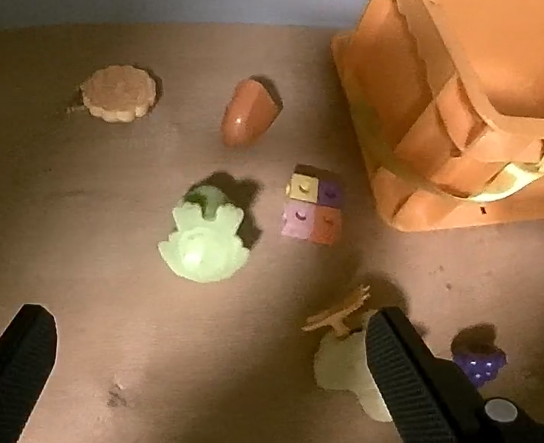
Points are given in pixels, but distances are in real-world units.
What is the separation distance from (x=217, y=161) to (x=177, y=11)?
148mm

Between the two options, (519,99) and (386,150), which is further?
(519,99)

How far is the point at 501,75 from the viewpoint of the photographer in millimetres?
442

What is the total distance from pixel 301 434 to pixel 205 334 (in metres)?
0.092

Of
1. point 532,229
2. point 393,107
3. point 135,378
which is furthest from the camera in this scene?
point 532,229

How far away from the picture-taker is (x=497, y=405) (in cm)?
7.9

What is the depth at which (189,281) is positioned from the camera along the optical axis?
1.007 feet

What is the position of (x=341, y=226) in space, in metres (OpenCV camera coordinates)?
(0.052, 0.004, 0.349)

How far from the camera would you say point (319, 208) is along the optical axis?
13.59 inches

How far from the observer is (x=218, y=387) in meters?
0.286

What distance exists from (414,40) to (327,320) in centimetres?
18.9

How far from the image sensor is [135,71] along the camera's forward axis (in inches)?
13.76

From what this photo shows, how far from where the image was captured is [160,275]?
303mm

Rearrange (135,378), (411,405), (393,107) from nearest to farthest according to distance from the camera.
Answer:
(411,405) → (135,378) → (393,107)

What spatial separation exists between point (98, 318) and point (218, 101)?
192mm

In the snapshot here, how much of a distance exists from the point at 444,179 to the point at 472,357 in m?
0.130

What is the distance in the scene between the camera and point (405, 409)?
92mm

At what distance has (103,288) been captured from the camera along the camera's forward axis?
0.291m

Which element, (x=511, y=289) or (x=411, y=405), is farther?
(x=511, y=289)

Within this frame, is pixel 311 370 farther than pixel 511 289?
No

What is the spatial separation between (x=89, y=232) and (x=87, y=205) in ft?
0.068

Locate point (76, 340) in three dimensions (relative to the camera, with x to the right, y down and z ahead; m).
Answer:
(-0.121, 0.078, 0.274)

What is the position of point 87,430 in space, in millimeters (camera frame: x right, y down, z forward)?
(-108, 132, 255)
